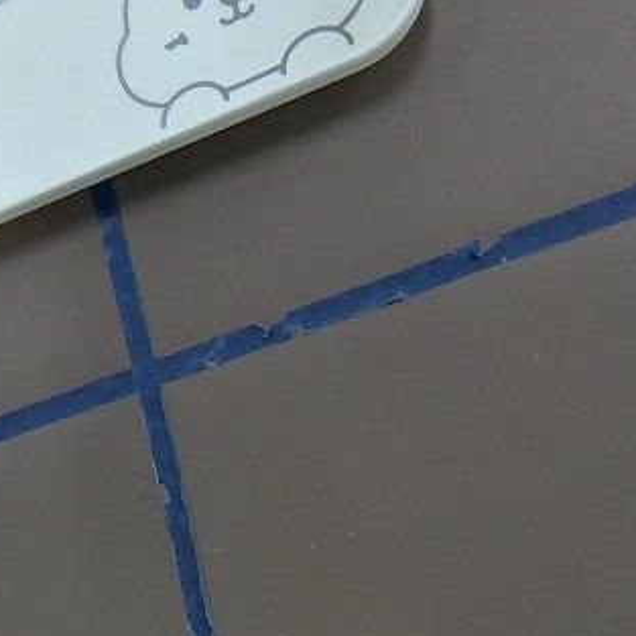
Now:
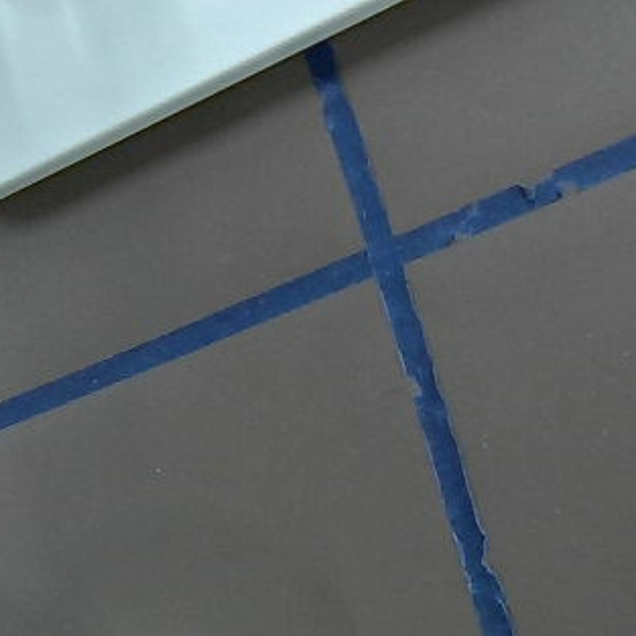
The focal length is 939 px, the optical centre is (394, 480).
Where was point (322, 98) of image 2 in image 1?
[102, 230]
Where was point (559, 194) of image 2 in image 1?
[289, 335]
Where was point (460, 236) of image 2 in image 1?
[208, 364]
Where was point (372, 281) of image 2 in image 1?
[135, 397]
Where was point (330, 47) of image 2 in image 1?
[109, 186]
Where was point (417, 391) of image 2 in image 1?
[166, 498]
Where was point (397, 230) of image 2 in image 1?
[157, 354]
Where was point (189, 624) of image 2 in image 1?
out of view
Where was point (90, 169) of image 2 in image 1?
out of view
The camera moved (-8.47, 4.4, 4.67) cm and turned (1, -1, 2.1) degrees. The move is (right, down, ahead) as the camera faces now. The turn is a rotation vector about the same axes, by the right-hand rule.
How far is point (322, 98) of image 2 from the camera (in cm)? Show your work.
In image 1: (102, 230)
Lens distortion: small
With the camera's turn undone = (102, 230) rotated by (-1, 1, -2.1) degrees = (113, 259)
Parallax in x = 113 - 322 = -209 px
Pixels from centre = 113 - 394 = -281 px
Depth = (focal length × move right - pixels from centre × move ahead) / parallax = (939 × (-8.47) - (-281) × 4.67) / (-209) = (-7953.33 - (-1312.27)) / (-209) = -6641.06 / (-209) = 31.8 cm
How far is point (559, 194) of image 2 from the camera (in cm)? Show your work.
In image 1: (289, 335)
Lens distortion: small
With the camera's turn undone = (289, 335) rotated by (-1, 1, -2.1) degrees = (301, 356)
Parallax in x = 301 - 559 = -258 px
Pixels from centre = 301 - 394 = -93 px
Depth = (focal length × move right - pixels from centre × move ahead) / parallax = (939 × (-8.47) - (-93) × 4.67) / (-258) = (-7953.33 - (-434.31)) / (-258) = -7519.02 / (-258) = 29.1 cm
